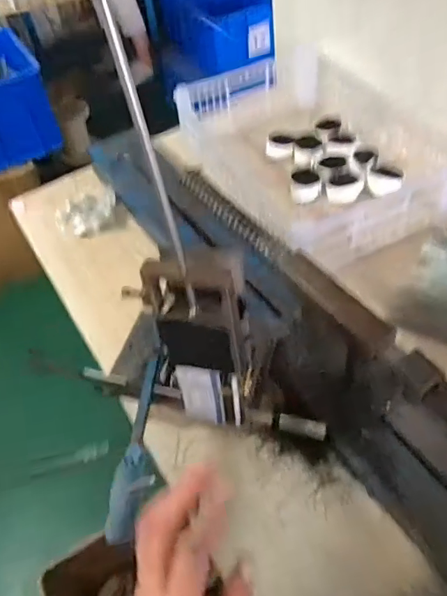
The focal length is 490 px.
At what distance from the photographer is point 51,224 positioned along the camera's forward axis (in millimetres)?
782

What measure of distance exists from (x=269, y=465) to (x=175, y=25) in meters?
2.261

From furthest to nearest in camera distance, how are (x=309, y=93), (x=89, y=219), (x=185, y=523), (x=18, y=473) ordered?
1. (x=18, y=473)
2. (x=309, y=93)
3. (x=89, y=219)
4. (x=185, y=523)

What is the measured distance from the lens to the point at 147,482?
1.418 feet

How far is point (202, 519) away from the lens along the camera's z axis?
1.045 feet

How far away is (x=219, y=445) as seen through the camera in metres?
0.534

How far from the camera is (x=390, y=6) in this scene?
2.254 feet

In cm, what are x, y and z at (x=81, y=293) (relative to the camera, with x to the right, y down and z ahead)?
(-20.1, -0.6, 68.8)

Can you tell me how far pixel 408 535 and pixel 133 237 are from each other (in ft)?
1.760

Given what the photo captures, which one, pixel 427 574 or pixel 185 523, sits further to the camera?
pixel 427 574

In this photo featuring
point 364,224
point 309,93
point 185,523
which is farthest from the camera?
point 309,93

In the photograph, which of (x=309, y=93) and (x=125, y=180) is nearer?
(x=125, y=180)

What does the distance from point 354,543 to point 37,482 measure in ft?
3.292

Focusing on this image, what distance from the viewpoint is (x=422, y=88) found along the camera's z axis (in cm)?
72.0

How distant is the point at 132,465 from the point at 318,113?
739 millimetres

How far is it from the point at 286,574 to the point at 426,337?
1.036 ft

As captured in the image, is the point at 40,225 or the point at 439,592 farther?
the point at 40,225

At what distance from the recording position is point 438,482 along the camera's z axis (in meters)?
0.451

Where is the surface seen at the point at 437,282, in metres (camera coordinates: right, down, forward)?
(0.269, -0.020, 0.613)

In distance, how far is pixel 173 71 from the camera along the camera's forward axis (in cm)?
235.1

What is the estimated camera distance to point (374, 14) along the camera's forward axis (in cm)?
70.9

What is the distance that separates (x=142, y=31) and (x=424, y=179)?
1923mm

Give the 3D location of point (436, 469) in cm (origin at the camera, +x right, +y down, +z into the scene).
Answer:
(19.8, 15.9, 45.6)
